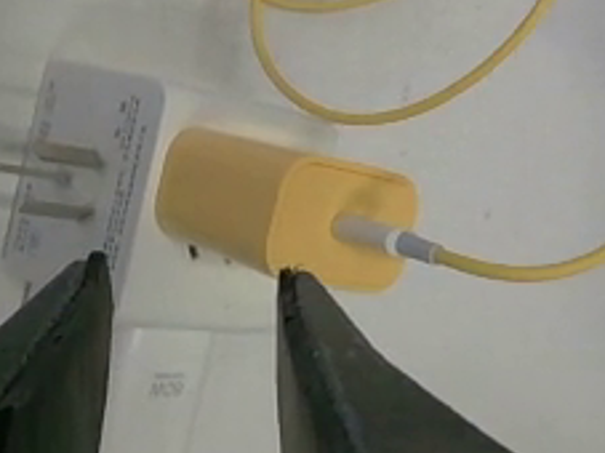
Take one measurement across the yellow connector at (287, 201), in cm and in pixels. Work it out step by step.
Real span ~ 2.5 cm
Edge pixels: (271, 273), (298, 154)
Span in pixels = sqrt((298 - 271)**2 + (273 - 154)**2) = 122 px
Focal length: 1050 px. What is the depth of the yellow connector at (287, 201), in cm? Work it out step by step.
Depth = focal length * real span / span in pixels = 1050 * 2.5 / 122 = 21.5 cm
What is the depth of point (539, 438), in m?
0.480
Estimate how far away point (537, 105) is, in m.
0.426
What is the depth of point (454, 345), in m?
0.425
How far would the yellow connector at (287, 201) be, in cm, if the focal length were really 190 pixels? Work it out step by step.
Depth = focal length * real span / span in pixels = 190 * 2.5 / 122 = 3.9 cm
